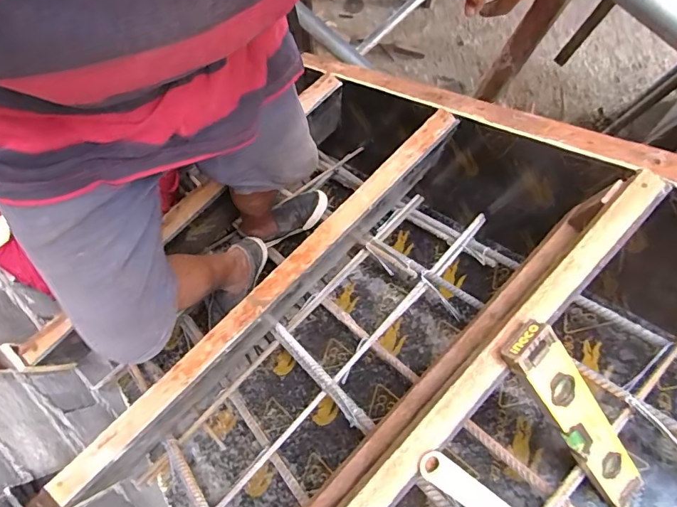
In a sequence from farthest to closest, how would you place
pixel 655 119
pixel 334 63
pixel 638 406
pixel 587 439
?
pixel 655 119 > pixel 334 63 > pixel 638 406 > pixel 587 439

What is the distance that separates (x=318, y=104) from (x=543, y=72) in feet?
5.02

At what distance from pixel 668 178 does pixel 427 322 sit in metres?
0.53

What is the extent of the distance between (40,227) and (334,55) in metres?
0.88

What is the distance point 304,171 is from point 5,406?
68.3 cm

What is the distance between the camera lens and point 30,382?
90.4 centimetres

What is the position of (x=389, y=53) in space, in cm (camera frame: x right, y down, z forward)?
(24.4, -97.0, 218.0)

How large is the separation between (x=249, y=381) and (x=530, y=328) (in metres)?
0.73

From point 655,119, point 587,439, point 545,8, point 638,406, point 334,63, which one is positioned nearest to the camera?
point 587,439

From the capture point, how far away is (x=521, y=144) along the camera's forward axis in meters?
0.76

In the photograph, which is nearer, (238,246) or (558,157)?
(558,157)

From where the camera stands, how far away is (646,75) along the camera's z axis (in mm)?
2086

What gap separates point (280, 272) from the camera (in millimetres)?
776

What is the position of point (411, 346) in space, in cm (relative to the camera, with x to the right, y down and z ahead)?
(16.0, 20.4, 97.3)

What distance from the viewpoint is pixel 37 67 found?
0.897 ft

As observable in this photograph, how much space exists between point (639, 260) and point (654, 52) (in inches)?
74.24

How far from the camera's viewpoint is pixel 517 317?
556mm

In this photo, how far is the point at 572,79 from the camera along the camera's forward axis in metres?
2.19

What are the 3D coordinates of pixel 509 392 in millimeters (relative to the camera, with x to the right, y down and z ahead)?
(320, 262, 835)

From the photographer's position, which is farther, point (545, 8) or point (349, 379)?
point (349, 379)

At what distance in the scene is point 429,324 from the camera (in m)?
0.99

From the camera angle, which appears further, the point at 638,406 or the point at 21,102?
the point at 638,406

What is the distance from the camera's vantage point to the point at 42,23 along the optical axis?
0.809 feet
